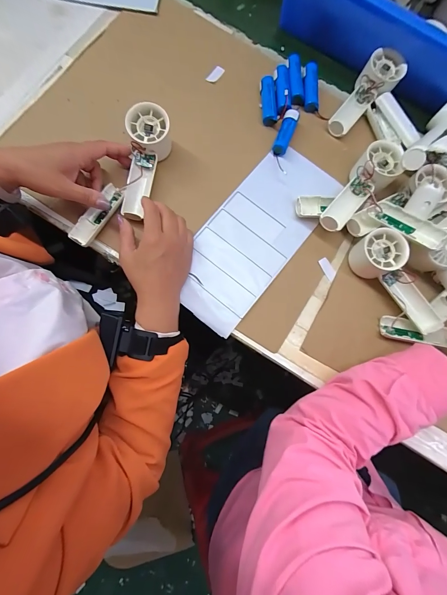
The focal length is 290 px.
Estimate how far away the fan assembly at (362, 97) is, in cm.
45.1
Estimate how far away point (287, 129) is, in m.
0.434
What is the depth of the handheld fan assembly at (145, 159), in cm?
40.7
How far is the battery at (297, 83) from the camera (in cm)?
46.1
